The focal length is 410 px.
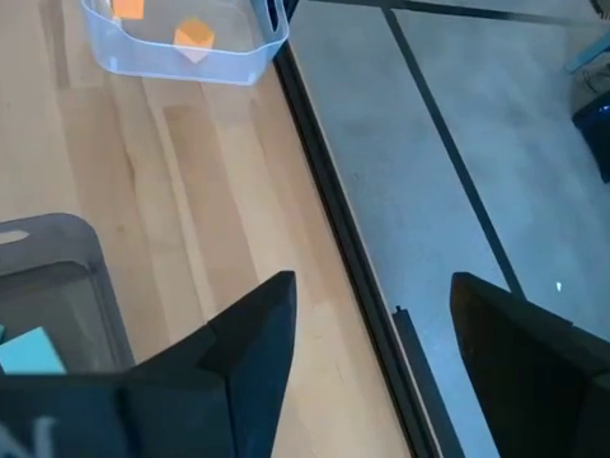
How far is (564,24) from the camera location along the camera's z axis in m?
2.800

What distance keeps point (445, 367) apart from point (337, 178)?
1244 mm

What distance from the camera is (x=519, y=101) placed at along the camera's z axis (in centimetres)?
225.9

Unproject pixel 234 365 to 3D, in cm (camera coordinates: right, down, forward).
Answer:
(-1.1, 2.2, 6.6)

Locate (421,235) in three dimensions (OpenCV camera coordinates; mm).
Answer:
(475, 28, 1649)

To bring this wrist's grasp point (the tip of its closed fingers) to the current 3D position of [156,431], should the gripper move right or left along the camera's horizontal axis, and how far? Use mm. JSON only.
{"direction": "left", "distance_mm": 33}

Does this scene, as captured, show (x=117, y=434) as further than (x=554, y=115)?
No

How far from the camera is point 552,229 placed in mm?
1995

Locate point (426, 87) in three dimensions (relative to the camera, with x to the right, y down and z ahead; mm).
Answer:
(598, -696, 1977)

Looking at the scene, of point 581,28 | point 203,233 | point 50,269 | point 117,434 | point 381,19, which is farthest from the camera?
point 581,28

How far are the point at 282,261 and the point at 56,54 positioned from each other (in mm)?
309

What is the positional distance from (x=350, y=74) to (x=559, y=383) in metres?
1.887

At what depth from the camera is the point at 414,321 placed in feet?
4.909

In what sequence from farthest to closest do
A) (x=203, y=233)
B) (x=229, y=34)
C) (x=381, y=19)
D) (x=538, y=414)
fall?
(x=381, y=19), (x=229, y=34), (x=203, y=233), (x=538, y=414)

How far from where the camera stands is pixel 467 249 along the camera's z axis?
1.724 m

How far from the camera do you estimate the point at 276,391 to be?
94 mm

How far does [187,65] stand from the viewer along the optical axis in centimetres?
44.8

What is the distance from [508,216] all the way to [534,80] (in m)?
1.063

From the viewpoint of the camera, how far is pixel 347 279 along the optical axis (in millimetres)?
458

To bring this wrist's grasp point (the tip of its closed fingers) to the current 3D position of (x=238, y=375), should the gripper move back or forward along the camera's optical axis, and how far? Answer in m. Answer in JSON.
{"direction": "back", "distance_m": 0.041}

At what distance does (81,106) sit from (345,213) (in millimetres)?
290

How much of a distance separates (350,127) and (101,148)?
138.3 centimetres

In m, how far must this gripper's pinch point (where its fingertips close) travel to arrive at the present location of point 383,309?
0.349

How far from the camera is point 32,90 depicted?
1.319 feet

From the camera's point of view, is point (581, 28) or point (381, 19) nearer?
point (381, 19)

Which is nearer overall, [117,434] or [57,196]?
[117,434]

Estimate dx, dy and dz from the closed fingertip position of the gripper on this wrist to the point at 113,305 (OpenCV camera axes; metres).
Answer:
(-0.170, 0.044, 0.229)
